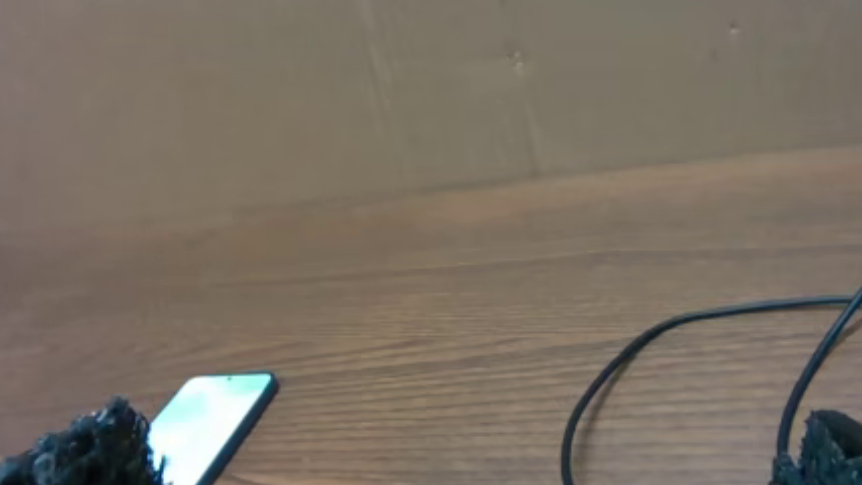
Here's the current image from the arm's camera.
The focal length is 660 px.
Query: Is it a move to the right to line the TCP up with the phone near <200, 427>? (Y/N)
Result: N
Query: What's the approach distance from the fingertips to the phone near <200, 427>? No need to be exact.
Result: 10 inches
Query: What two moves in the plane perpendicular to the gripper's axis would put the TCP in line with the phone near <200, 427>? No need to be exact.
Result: left 7 inches, then down 9 inches
